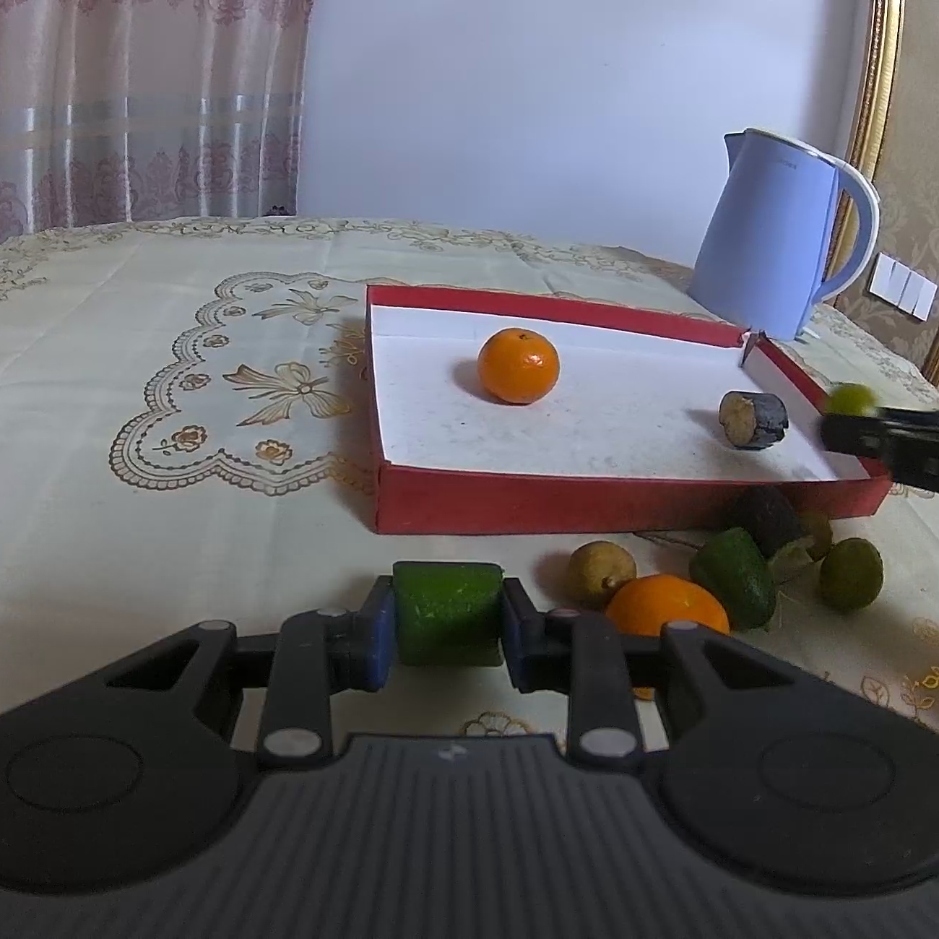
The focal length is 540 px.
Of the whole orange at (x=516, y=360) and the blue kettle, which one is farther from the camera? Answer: The blue kettle.
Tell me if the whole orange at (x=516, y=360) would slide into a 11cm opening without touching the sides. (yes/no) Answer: Yes
